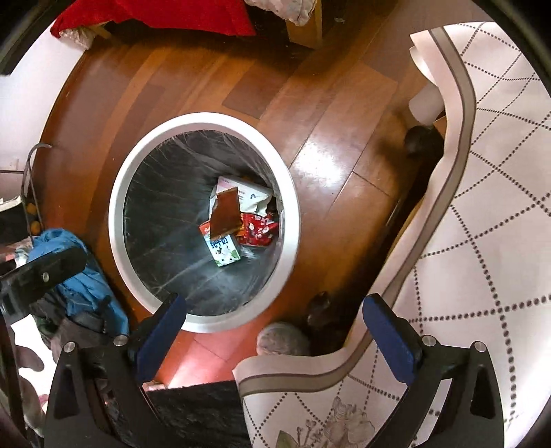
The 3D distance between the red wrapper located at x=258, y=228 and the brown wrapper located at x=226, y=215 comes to 0.058 m.
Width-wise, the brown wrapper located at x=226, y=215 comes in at 0.048 m.
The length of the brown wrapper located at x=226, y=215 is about 0.076 m.
